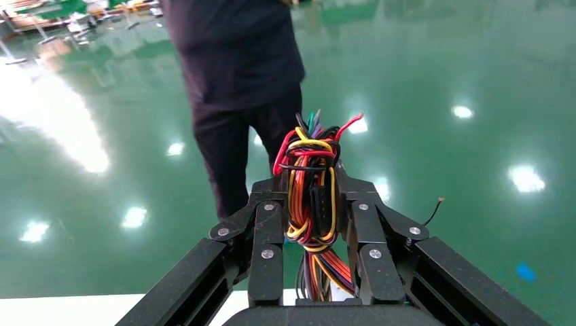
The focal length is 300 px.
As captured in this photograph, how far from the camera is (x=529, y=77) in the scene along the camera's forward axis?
2.679 metres

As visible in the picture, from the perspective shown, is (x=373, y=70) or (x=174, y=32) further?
(x=373, y=70)

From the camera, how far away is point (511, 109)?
93.56 inches

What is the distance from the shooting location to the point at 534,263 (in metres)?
1.458

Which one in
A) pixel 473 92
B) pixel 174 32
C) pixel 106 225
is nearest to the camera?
pixel 174 32

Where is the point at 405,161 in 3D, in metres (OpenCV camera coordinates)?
(0.831, -0.030, 2.122)

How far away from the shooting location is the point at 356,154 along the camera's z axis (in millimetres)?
2260

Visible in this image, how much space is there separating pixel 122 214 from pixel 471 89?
303.4cm

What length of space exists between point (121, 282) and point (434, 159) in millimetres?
2127

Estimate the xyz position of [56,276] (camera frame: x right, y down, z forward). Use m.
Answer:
(-1.343, 0.633, 1.688)

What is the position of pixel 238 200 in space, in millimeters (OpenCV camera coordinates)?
(-226, 149, 1307)

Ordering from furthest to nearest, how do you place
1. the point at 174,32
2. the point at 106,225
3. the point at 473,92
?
the point at 473,92 > the point at 106,225 > the point at 174,32

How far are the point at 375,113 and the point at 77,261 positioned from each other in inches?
95.81

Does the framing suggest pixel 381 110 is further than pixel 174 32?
Yes

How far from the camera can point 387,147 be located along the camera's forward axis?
2260 mm

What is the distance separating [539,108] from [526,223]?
125.4 cm

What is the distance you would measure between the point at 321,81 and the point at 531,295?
2510 millimetres

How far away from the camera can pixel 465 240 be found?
1.606 metres

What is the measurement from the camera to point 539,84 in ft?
8.430

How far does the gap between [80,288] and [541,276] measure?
2.373 meters

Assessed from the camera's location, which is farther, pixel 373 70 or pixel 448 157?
pixel 373 70

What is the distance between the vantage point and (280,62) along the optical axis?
38.70 inches

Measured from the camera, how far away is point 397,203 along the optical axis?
1863mm
